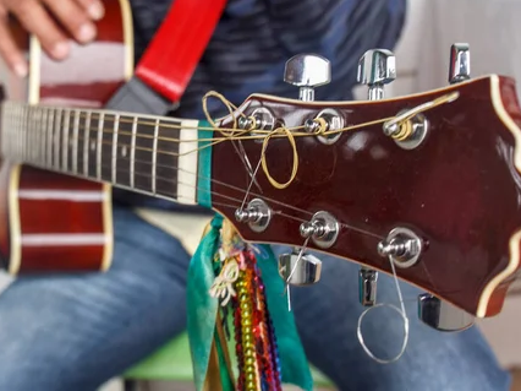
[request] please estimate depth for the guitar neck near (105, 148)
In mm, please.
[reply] 896 mm
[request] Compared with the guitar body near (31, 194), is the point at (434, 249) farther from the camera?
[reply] no
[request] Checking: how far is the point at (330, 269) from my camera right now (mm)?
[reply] 1013 mm
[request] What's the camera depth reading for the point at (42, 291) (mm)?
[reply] 1065 mm
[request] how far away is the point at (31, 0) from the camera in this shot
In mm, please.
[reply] 1085 mm
